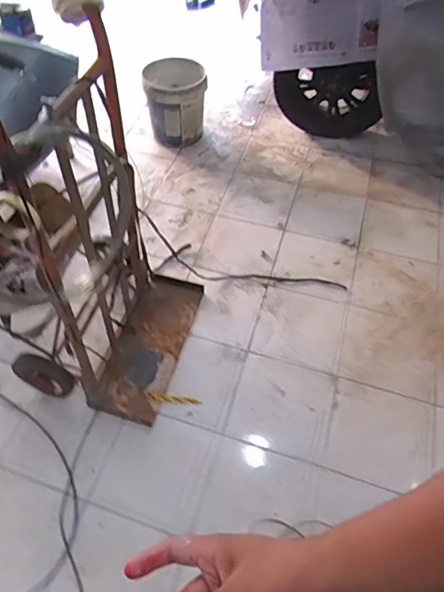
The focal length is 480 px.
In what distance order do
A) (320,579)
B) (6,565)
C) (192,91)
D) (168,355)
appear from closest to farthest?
(320,579)
(6,565)
(168,355)
(192,91)

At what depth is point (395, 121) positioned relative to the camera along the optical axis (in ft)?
7.943

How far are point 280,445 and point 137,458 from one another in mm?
438

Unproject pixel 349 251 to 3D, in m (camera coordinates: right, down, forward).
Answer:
(0.539, -0.195, 2.068)

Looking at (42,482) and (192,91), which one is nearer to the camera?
(42,482)

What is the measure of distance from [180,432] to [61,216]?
2.677 ft

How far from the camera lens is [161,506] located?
138.4 centimetres

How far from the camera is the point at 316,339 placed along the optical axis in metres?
1.773

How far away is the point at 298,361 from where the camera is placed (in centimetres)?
171.1

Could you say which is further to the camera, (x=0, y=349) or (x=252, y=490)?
(x=0, y=349)

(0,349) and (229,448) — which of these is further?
(0,349)

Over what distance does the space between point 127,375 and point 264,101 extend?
189.5cm

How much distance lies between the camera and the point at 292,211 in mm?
2199

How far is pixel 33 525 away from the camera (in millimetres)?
1336

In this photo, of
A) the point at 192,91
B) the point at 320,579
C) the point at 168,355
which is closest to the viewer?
the point at 320,579

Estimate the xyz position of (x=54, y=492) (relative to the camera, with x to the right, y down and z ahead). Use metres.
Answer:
(-0.485, 0.563, 1.386)

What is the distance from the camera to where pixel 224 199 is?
7.398 ft

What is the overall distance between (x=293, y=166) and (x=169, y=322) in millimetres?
1080

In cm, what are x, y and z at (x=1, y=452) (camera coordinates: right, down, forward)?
(-66.6, 46.9, 143.3)

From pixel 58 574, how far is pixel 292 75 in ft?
7.164

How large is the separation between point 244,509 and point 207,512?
0.105m

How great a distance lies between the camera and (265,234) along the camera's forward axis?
83.52 inches

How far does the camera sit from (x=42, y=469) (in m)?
1.419
